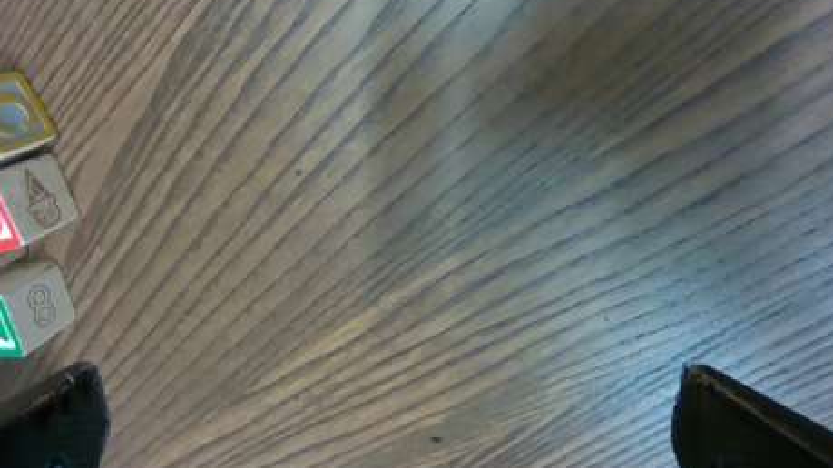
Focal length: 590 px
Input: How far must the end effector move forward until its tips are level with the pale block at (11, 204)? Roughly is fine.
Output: About 13 centimetres.
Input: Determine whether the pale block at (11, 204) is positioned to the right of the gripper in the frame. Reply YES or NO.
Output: NO
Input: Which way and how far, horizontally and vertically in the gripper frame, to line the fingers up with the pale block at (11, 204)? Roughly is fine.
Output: 14 centimetres left; 3 centimetres down.
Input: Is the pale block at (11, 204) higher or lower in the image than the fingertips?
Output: Higher.
